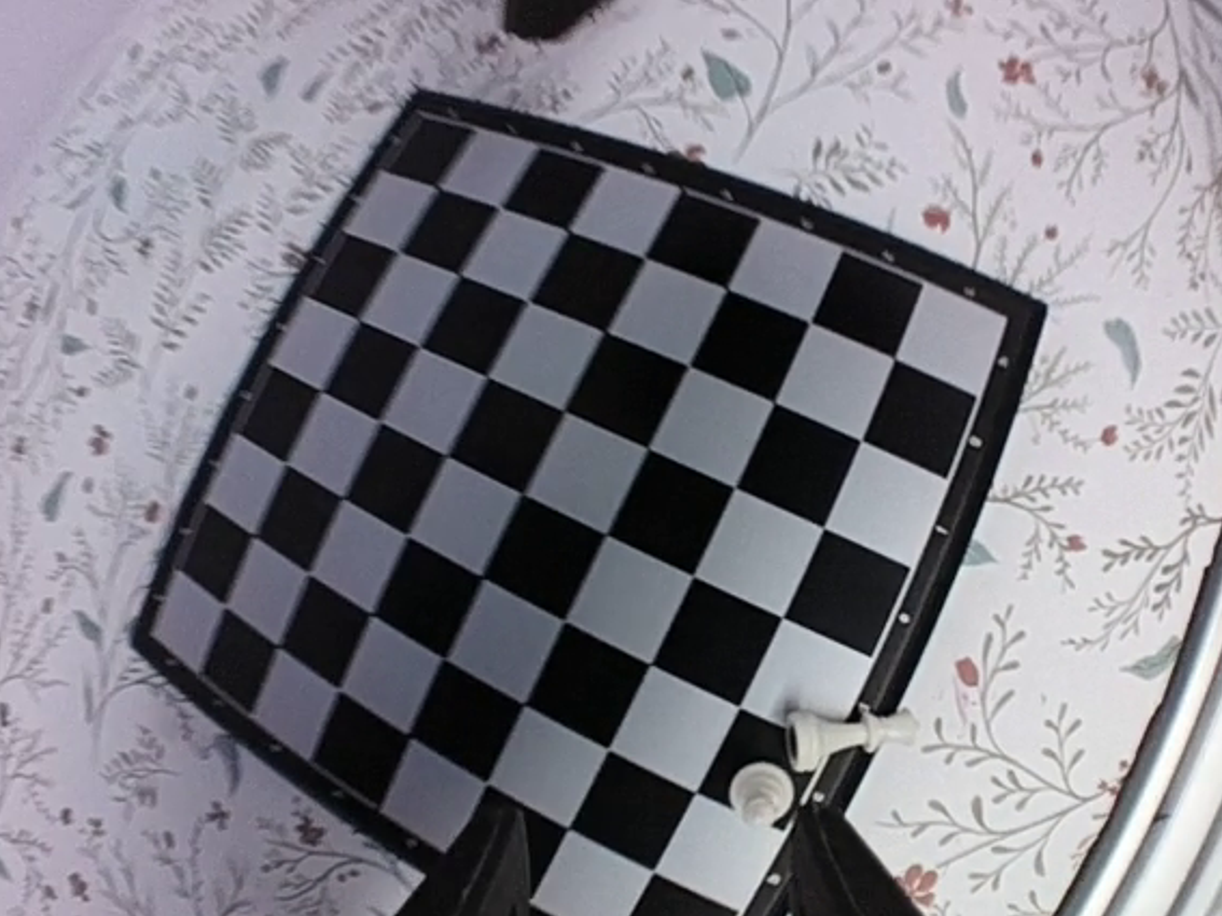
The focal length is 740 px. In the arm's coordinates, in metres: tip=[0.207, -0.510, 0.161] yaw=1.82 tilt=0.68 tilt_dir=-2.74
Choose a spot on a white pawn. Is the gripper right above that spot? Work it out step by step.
White pawn: pixel (813, 736)
Spot straight below the gripper: (710, 723)
Gap right in the image ≈ 0.031 m
Gap up in the image ≈ -0.003 m
Image right, in the arm's axes = (cos(yaw), sin(yaw)) = (cos(1.82), sin(1.82)) = (-0.247, 0.969)
Image up, in the arm's axes = (-sin(yaw), cos(yaw)) = (-0.969, -0.247)
Move = gap right × image right + gap up × image up = 0.031 × (-0.247, 0.969) + (-0.003) × (-0.969, -0.247) = (-0.005, 0.031) m
New position = tip + move = (0.207, -0.510) + (-0.005, 0.031) = (0.202, -0.479) m
Length of the move = √((-0.005)² + 0.031²) = 0.031 m
Lined up (within 0.02 m)? 0.031 ≥ 0.02, so no
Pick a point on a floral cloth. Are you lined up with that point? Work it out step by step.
Floral cloth: pixel (1057, 121)
Spot straight below the gripper: (710, 723)
Gap right in the image ≈ 0.160 m
Gap up in the image ≈ 0.237 m
Image right, in the arm's axes = (cos(yaw), sin(yaw)) = (cos(1.82), sin(1.82)) = (-0.247, 0.969)
Image up, in the arm's axes = (-sin(yaw), cos(yaw)) = (-0.969, -0.247)
Move = gap right × image right + gap up × image up = 0.160 × (-0.247, 0.969) + 0.237 × (-0.969, -0.247) = (-0.269, 0.097) m
New position = tip + move = (0.207, -0.510) + (-0.269, 0.097) = (-0.062, -0.413) m
Length of the move = √((-0.269)² + 0.097²) = 0.286 m
Lined up (within 0.02 m)? 0.286 ≥ 0.02, so no
